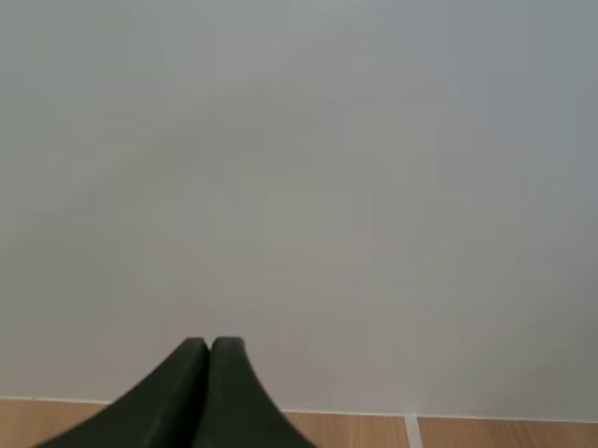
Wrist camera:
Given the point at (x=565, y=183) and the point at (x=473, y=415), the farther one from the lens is the point at (x=473, y=415).
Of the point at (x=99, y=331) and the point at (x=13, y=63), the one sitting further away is the point at (x=99, y=331).
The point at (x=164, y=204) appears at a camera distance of 12.4 inches.
